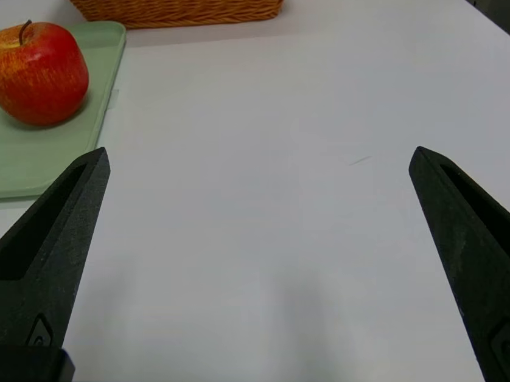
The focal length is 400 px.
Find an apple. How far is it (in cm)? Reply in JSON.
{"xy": [33, 70], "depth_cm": 28.7}
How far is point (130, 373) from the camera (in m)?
0.190
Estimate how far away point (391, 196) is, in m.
0.259
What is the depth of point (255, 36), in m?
0.430
